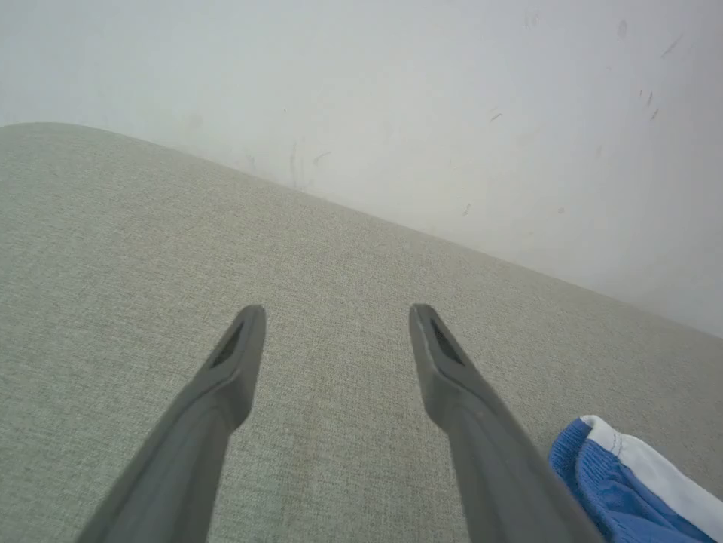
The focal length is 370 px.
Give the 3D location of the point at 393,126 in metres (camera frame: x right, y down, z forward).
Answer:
(0.042, -0.193, 0.491)

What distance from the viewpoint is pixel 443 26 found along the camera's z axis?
41.4 centimetres

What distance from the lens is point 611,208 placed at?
0.530 meters

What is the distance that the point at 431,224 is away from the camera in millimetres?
576

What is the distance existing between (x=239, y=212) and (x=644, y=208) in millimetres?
547

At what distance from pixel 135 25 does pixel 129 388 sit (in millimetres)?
484

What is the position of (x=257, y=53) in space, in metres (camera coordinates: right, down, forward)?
(-0.130, -0.274, 0.451)

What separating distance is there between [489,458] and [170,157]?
0.420 m

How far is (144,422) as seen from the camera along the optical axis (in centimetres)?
16.8

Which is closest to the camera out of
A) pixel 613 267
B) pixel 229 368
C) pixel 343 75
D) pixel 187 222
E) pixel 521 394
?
pixel 229 368

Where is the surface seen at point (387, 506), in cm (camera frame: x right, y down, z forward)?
(1.2, 10.9, 17.4)

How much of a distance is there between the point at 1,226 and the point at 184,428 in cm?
27.7

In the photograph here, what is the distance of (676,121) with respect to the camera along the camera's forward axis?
1.469 feet

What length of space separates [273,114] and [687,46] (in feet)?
1.625

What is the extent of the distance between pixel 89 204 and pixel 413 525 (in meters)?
0.308

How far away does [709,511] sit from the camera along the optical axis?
0.628 feet

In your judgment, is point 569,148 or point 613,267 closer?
point 569,148

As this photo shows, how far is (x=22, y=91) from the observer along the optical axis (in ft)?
1.652

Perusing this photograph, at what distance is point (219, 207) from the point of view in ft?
1.071

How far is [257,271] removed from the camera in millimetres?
267

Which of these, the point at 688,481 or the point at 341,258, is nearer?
the point at 688,481

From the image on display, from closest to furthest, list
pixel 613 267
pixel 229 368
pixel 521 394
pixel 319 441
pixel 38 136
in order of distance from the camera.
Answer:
pixel 229 368 → pixel 319 441 → pixel 521 394 → pixel 38 136 → pixel 613 267

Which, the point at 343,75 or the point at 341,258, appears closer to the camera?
the point at 341,258
